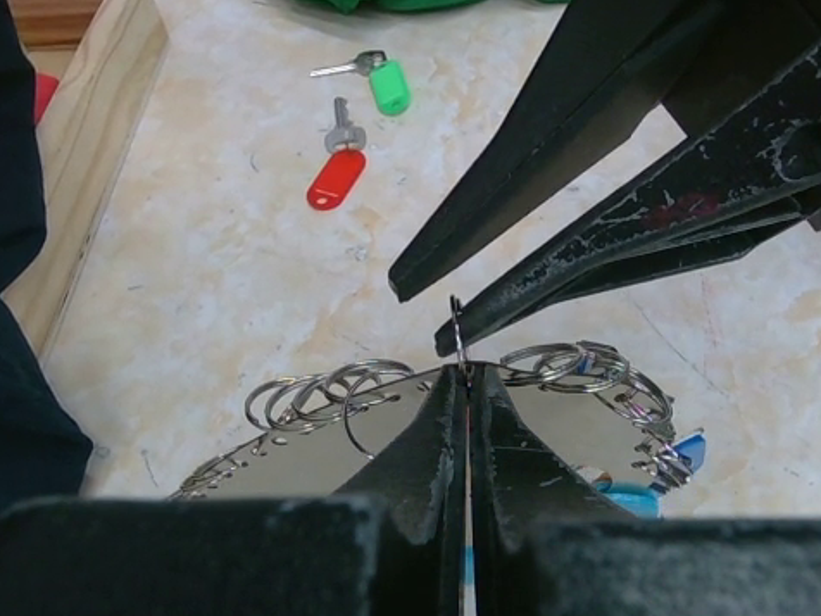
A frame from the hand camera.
> Would the fingers be to the left of the red-tagged key near (333, 183) in this picture?
no
> When the green key near (387, 76) is moved to the red-tagged key near (333, 183), is the motion up or down in the image?
down
> So, is the green key near (387, 76) currently right of my fingers?
no
> Looking at this image, if the gripper moves 9.5 cm forward, will the fingertips travel beyond the red-tagged key near (333, 183)?
no
